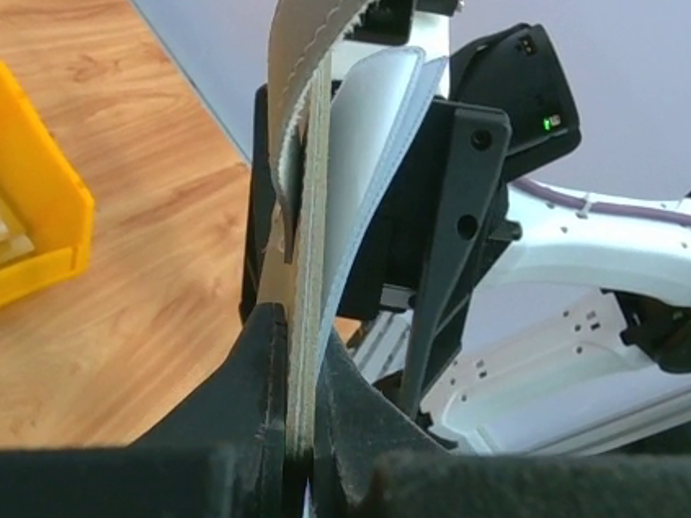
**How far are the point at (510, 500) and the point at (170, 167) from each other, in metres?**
approximately 0.785 m

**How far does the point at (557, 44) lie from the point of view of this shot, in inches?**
approximately 32.1 in

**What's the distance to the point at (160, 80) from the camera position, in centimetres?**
approximately 84.8 cm

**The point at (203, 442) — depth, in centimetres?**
approximately 7.9 cm

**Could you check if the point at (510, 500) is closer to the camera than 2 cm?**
no

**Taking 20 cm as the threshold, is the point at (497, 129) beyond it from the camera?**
yes

